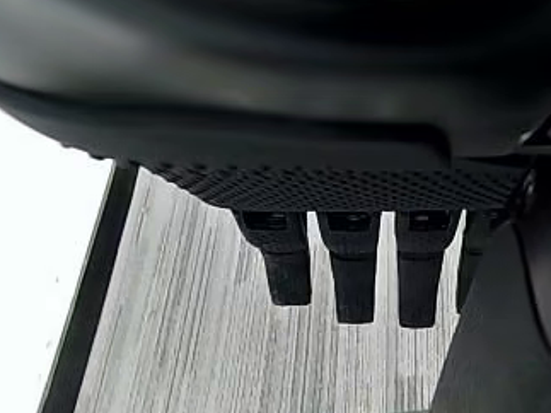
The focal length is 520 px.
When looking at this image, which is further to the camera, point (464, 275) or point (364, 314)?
point (364, 314)

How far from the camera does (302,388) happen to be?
511mm

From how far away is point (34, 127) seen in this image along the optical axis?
2.69 inches

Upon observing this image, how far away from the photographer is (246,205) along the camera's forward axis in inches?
3.71

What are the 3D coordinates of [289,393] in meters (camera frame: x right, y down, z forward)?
(0.011, 0.188, 0.515)

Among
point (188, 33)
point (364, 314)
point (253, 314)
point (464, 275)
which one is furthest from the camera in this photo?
point (253, 314)

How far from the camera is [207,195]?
0.09 meters

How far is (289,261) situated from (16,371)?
22.12 inches

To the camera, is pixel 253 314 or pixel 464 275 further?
pixel 253 314

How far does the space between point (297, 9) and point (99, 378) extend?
65.1 cm

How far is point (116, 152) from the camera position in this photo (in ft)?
0.24

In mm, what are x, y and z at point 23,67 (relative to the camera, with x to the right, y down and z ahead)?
(-24, -13, 61)

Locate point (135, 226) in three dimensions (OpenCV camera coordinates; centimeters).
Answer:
(-18.1, 3.1, 76.3)

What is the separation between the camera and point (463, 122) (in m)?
0.05

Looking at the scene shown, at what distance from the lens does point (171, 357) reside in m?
0.61

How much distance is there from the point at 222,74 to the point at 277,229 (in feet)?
0.23

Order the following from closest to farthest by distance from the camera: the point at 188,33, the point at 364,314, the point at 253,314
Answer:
1. the point at 188,33
2. the point at 364,314
3. the point at 253,314

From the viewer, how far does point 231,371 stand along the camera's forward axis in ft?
1.85

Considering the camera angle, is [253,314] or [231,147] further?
[253,314]

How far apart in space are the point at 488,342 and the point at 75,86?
0.167ft

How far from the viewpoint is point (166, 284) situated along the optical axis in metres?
0.68

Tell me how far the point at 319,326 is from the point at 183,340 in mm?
167

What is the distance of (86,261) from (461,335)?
28.60 inches
